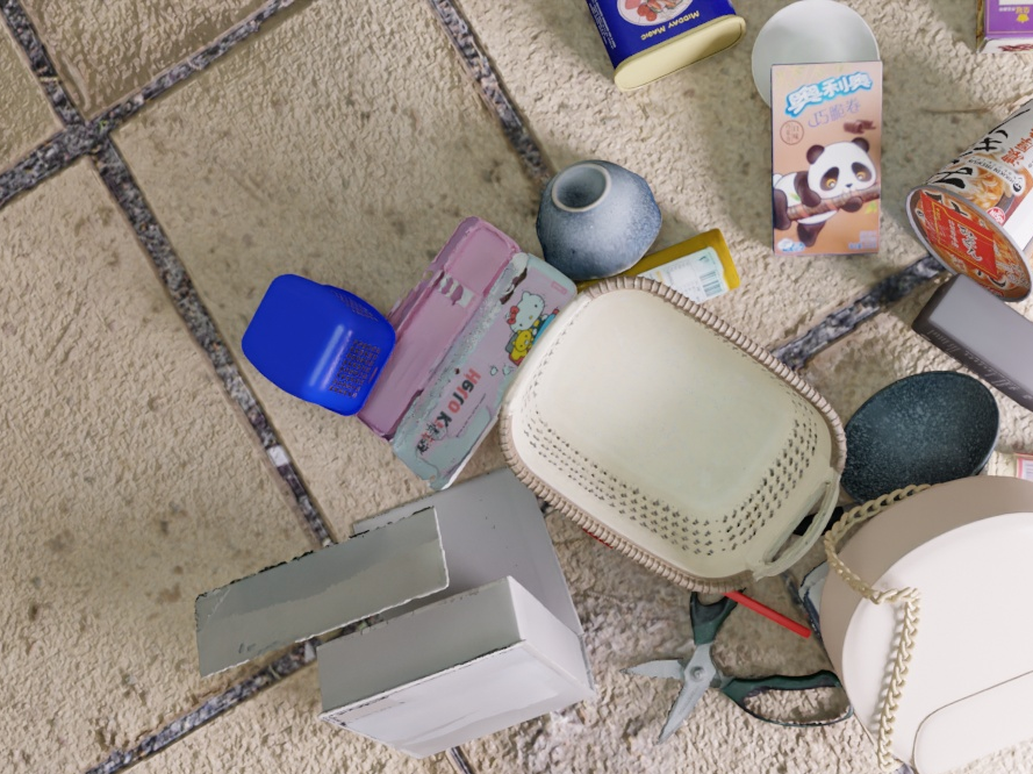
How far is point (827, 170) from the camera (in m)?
0.85
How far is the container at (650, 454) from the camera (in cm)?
81.3
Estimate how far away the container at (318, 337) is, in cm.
88.4
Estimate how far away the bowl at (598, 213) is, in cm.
87.0
